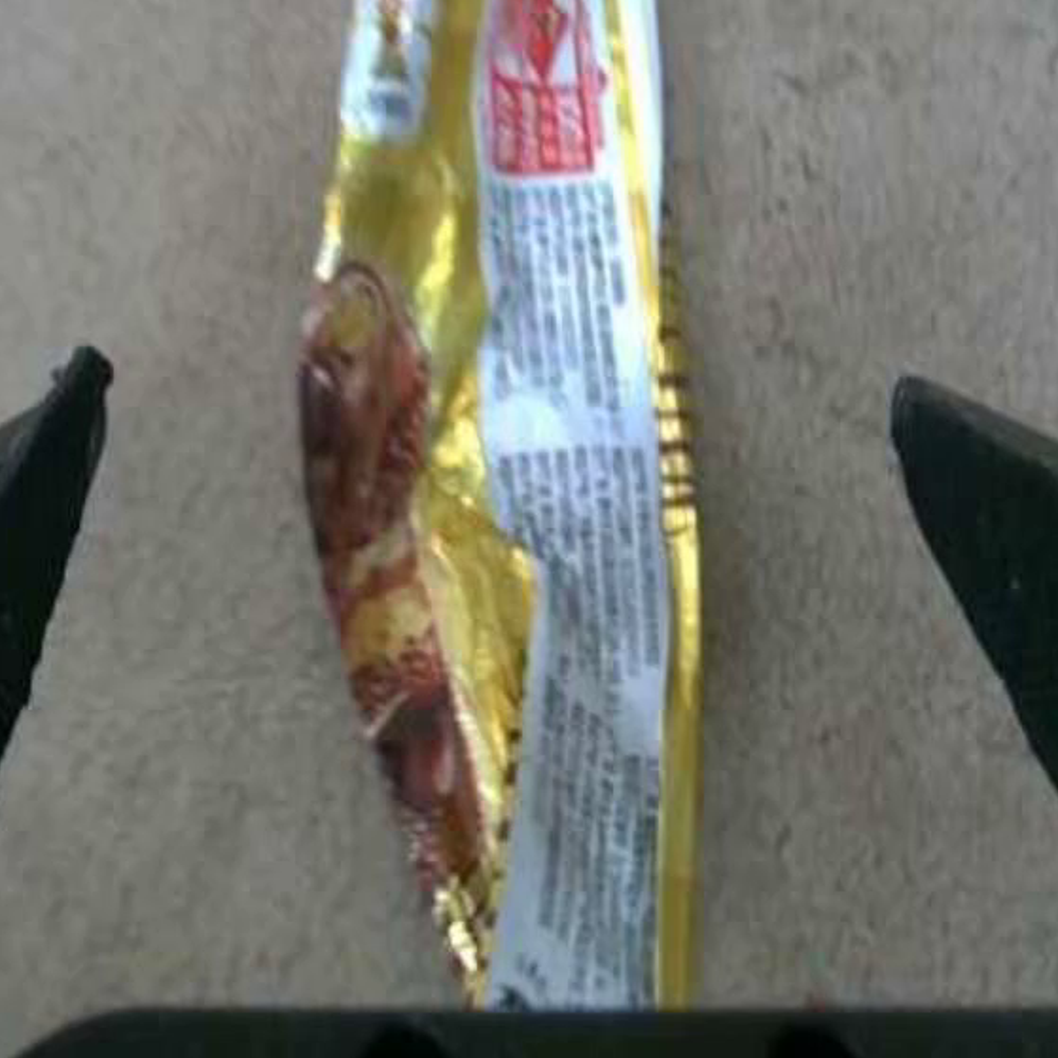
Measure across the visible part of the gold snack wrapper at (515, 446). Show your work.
Real size ≈ 7.1 cm
Opposite edges: (301, 462), (691, 433)
Size in pixels = √((691 - 301)² + (462 - 433)²) = 391 px
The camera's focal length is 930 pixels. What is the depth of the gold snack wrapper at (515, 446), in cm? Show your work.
Distance from the camera = focal length · real size / size in pixels = 930 · 7.1 / 391 = 16.9 cm
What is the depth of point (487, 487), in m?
0.168
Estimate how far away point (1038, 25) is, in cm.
19.6
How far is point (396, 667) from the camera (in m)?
0.159
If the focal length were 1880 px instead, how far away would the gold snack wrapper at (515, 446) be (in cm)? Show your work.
Distance from the camera = focal length · real size / size in pixels = 1880 · 7.1 / 391 = 34.1 cm
